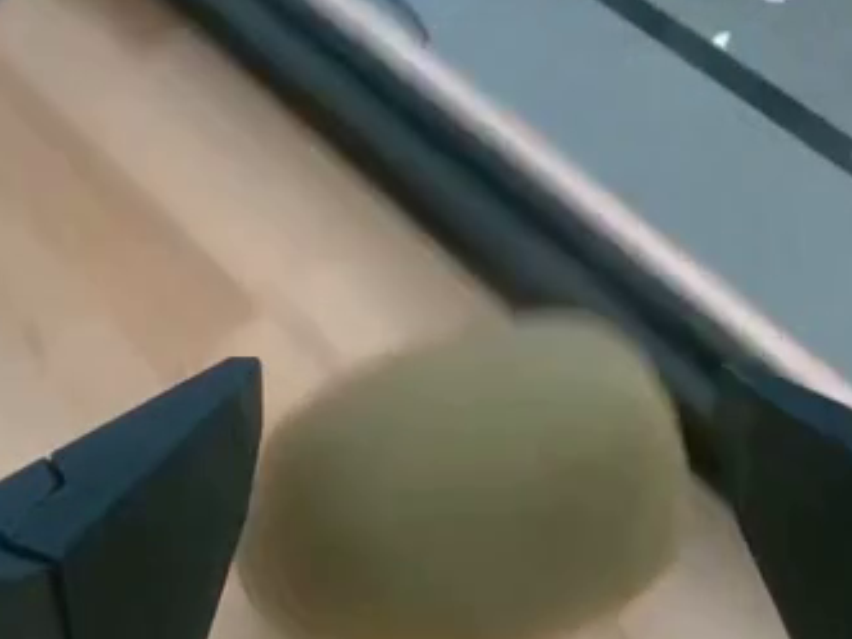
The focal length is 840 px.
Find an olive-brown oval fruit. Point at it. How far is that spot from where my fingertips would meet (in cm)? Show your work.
Where the fingertips would meet: at (507, 392), depth ≈ 10.9 cm
Olive-brown oval fruit: at (470, 499), depth ≈ 11.1 cm
Ahead = object depth - fingertip depth = 11.1 - 10.9 = 0.2 cm
Right of the fingertips ≈ -0.5 cm
Down from the fingertips ≈ 1.5 cm
Distance = sqrt(ahead^2 + right^2 + down^2) = sqrt(0.2^2 + (-0.5)^2 + 1.5^2) = 1.6 cm
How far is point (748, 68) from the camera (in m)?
1.428
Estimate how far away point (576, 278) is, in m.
0.165
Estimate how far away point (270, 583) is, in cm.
12.1
